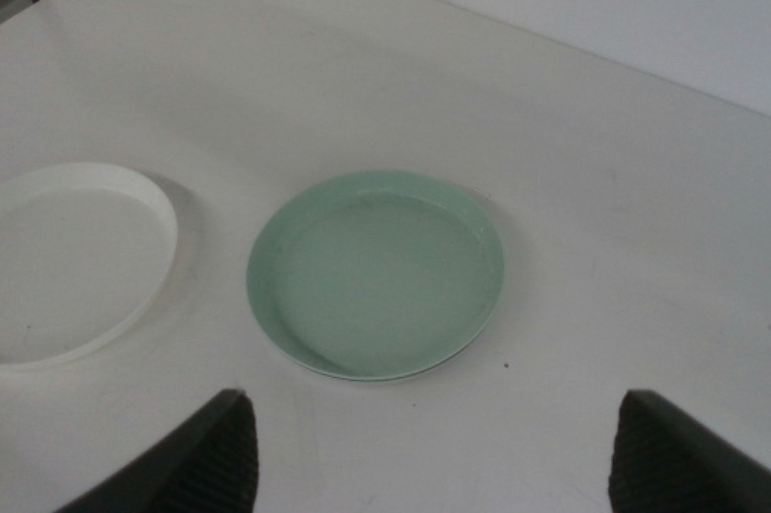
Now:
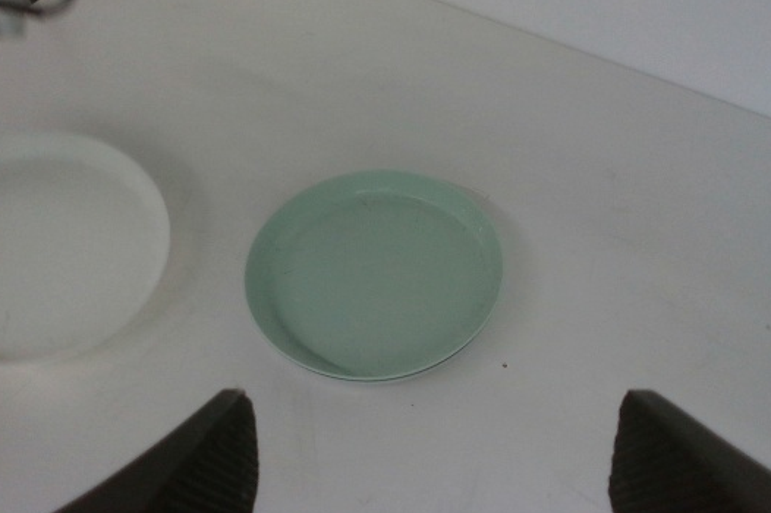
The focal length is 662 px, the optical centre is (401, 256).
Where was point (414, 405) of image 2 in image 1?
[415, 405]
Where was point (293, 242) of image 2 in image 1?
[295, 243]
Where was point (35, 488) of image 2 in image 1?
[39, 488]
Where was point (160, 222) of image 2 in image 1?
[162, 223]
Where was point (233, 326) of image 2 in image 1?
[235, 326]
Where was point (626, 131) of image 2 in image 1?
[628, 131]
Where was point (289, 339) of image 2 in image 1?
[291, 339]
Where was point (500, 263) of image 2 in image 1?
[501, 263]
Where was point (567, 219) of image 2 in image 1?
[569, 219]
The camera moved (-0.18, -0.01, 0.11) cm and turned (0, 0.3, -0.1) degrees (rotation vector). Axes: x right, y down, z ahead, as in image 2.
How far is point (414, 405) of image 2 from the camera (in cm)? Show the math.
In image 1: (415, 405)
Lens distortion: small
With the camera's turn undone = (415, 405) rotated by (0, -0.3, 0.1) degrees = (411, 405)
Parallax in x = 411 - 414 = -3 px, too small to triangulate
Depth ≈ 44.1 cm
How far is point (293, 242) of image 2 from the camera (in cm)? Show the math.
In image 1: (295, 243)
Lens distortion: small
With the camera's turn undone = (295, 243) rotated by (0, -0.3, 0.1) degrees = (291, 243)
Parallax in x = 291 - 293 = -2 px, too small to triangulate
Depth ≈ 51.4 cm
